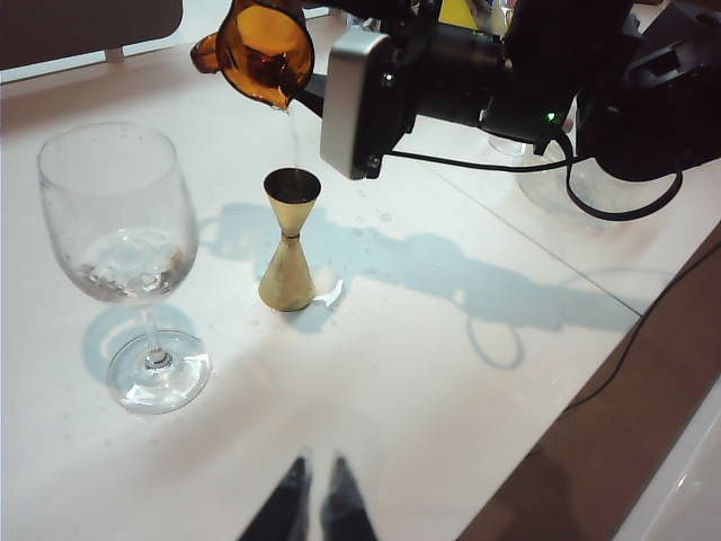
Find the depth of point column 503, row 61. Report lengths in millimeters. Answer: around 307 mm
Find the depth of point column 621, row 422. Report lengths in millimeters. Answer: around 1338 mm
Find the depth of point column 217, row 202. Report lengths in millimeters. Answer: around 534 mm
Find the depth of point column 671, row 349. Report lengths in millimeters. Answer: around 1534 mm
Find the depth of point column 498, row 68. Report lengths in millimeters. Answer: around 307 mm
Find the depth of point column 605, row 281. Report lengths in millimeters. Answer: around 556 mm
